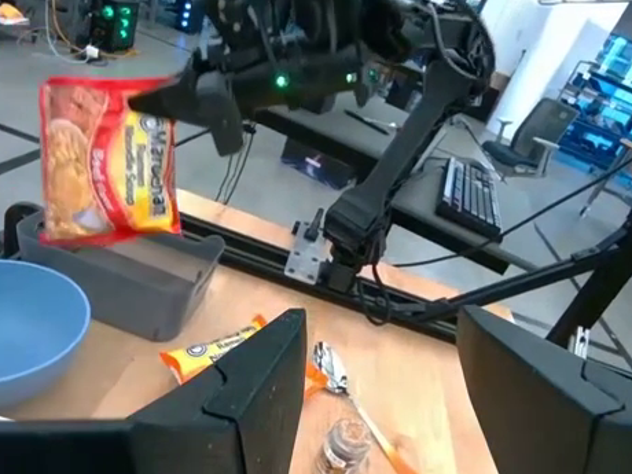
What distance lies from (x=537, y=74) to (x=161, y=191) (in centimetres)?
520.2

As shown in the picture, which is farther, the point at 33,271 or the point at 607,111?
the point at 607,111

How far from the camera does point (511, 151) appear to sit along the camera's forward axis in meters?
4.25

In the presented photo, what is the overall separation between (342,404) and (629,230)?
446mm

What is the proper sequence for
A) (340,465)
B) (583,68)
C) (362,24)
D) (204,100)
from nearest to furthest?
(204,100), (362,24), (340,465), (583,68)

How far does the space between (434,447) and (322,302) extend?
0.841ft

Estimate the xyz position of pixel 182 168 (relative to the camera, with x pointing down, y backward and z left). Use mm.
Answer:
(-434, -2864, 844)

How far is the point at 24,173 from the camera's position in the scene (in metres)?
2.29

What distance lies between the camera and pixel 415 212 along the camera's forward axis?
36.69 inches

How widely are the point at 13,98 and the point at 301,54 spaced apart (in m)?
3.27

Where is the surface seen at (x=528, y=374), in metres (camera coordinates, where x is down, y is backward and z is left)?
(0.023, -0.071, -0.035)

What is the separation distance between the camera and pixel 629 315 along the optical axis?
10.119ft

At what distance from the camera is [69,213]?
15.57 inches

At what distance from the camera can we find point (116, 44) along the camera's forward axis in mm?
4449

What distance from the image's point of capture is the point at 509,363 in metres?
0.08

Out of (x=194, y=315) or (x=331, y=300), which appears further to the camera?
(x=331, y=300)

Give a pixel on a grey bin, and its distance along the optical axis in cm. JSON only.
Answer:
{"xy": [136, 279], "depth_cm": 47.1}

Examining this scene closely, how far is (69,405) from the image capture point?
411 millimetres

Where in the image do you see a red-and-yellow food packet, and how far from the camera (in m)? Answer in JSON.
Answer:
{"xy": [100, 155], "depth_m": 0.397}
